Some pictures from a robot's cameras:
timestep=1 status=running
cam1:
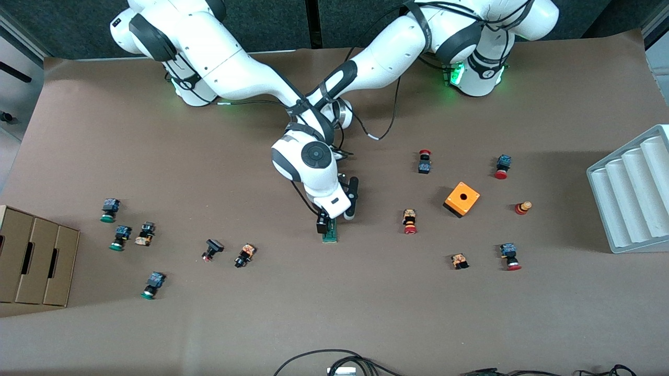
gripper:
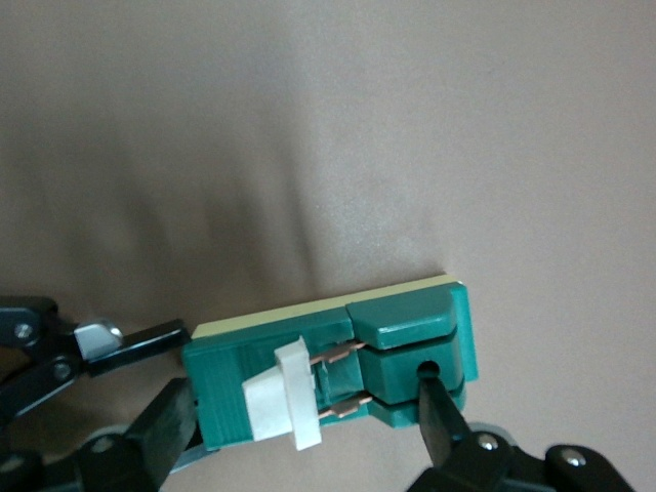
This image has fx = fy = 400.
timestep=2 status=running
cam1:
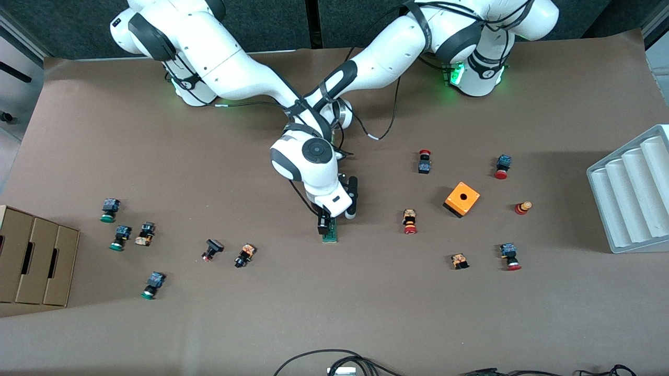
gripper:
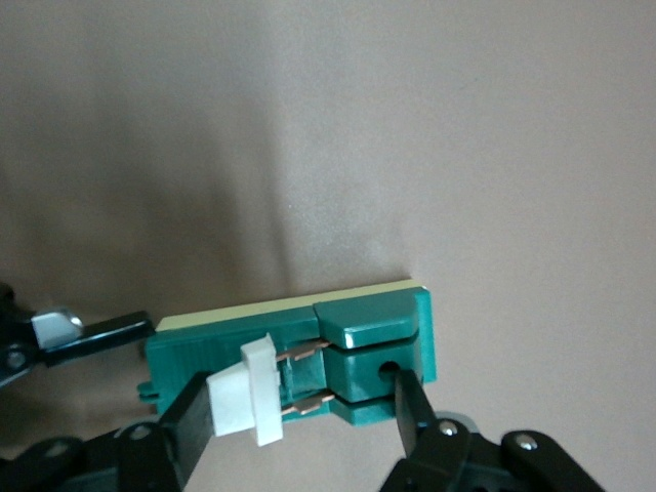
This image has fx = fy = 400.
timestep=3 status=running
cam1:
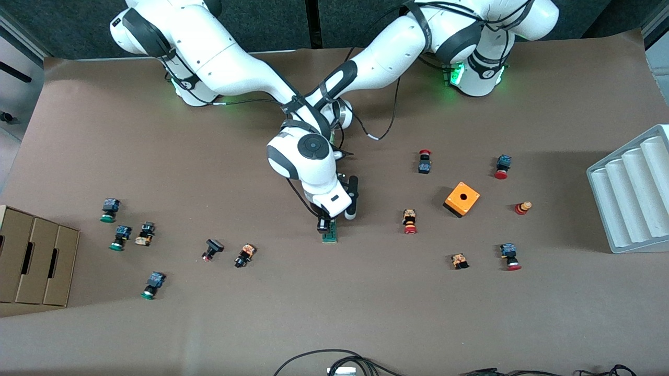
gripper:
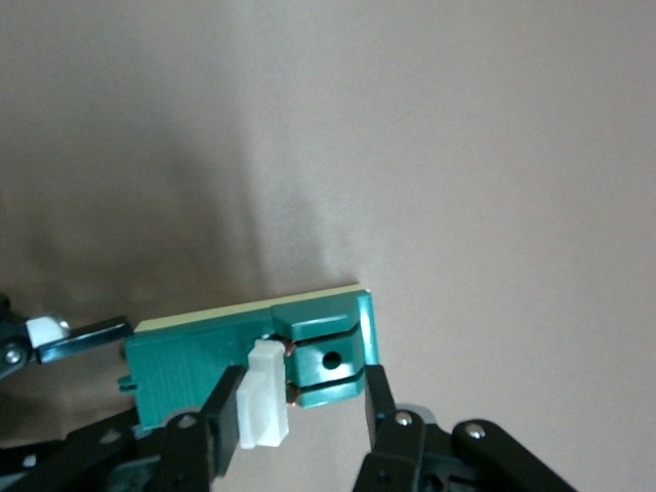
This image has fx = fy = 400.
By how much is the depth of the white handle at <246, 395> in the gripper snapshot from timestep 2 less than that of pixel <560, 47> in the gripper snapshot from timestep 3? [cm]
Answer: 9.7 cm
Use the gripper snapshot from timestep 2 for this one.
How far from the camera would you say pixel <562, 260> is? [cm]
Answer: 21.0 cm
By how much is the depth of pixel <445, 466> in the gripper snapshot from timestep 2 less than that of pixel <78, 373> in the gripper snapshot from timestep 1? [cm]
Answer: 4.9 cm
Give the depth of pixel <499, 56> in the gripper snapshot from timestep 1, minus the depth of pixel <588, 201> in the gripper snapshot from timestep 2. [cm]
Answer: -2.7 cm
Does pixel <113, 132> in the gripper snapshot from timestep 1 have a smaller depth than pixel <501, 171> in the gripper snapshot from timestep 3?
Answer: Yes
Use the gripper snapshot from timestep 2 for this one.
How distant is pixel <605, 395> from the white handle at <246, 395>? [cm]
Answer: 20.8 cm
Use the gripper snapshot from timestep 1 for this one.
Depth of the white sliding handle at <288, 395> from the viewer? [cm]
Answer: 14.1 cm
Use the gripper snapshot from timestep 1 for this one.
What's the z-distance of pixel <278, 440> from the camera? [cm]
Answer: 19.2 cm
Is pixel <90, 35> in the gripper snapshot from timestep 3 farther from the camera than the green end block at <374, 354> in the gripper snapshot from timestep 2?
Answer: Yes
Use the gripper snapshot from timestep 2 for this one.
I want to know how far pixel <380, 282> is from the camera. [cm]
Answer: 19.5 cm
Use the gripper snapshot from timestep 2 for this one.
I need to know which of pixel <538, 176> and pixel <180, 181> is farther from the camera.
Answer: Pixel <538, 176>
